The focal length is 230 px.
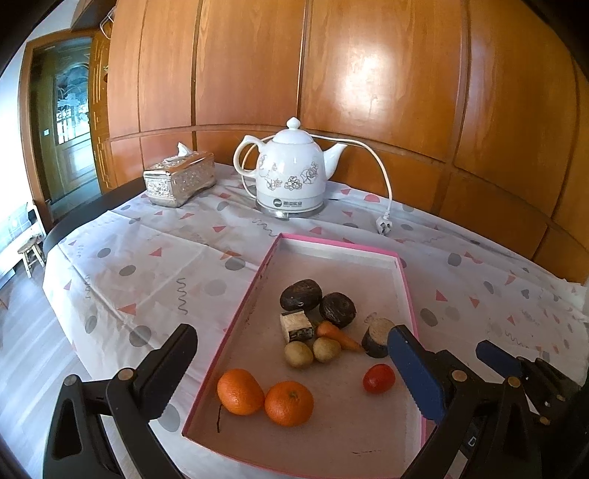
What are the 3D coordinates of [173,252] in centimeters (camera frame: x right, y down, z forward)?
(-19.9, 1.9, 33.9)

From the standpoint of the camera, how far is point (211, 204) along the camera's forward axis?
19.47 inches

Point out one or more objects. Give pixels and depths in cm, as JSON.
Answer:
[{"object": "carrot", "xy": [337, 333], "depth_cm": 21.1}, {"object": "white flowered electric kettle", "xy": [290, 173], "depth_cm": 41.2}, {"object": "silver tissue box", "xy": [178, 181], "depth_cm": 46.9}, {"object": "small red tomato", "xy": [379, 378], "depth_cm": 16.3}, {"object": "pink-rimmed shallow tray", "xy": [401, 283], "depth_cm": 28.0}]

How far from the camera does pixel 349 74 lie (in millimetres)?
420

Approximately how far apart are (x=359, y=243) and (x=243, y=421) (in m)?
0.322

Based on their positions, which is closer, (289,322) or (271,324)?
(289,322)

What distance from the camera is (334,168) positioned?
455 millimetres

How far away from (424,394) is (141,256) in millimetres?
409

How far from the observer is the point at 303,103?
1.647 ft

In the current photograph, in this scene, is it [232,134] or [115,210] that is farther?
[232,134]

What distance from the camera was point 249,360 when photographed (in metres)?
0.196

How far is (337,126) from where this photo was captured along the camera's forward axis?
49.9cm

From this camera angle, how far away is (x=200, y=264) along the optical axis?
12.52 inches

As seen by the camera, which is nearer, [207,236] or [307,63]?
[207,236]

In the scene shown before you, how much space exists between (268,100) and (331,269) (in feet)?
1.575

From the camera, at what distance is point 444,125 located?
1.274 ft

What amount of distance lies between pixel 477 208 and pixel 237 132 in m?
0.693

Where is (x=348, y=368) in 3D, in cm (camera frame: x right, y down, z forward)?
(5.4, 12.5, 19.4)
